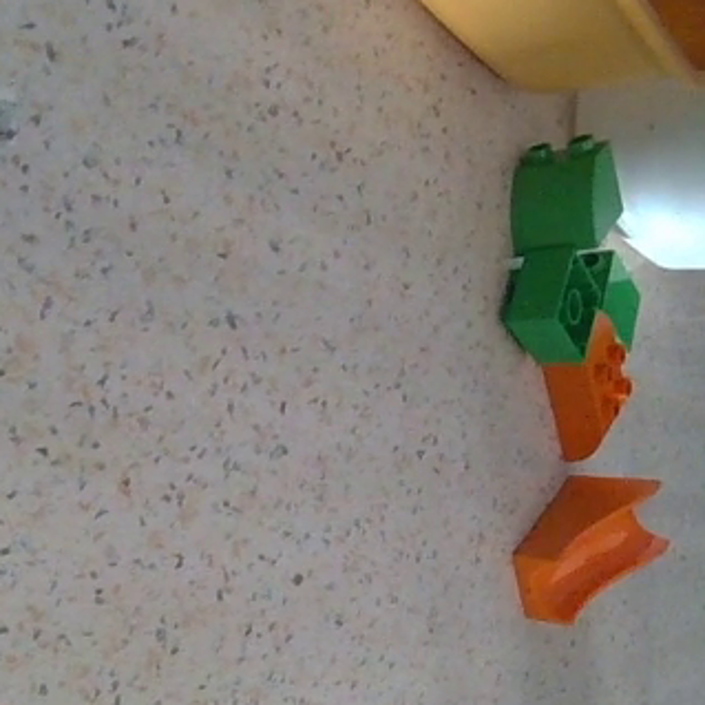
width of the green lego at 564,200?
Something like 38 millimeters.

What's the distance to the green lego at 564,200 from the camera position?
Roughly 310 millimeters from the viewpoint.

